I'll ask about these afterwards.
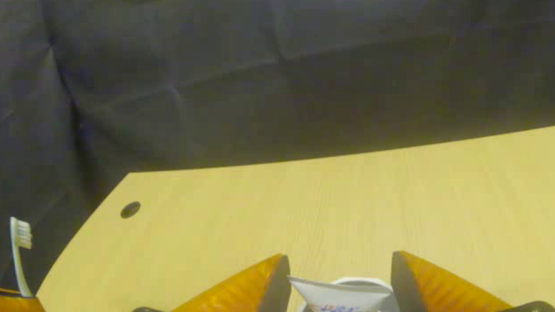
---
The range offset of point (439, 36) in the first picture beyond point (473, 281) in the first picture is sixteen centimetres.
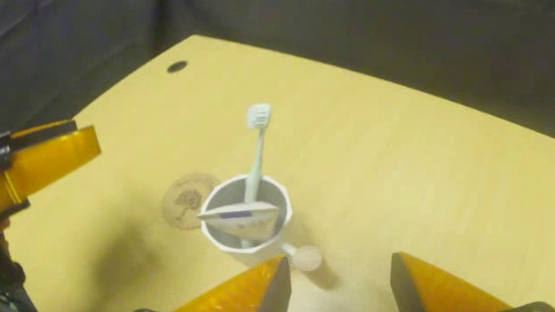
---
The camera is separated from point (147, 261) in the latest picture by thirty-two centimetres.
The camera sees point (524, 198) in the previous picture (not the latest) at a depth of twenty-seven centimetres.
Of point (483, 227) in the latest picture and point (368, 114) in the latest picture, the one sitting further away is point (368, 114) in the latest picture.
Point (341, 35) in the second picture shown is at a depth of fifty-two centimetres.
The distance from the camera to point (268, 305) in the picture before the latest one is eleven centimetres.
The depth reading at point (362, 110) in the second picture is forty-four centimetres.
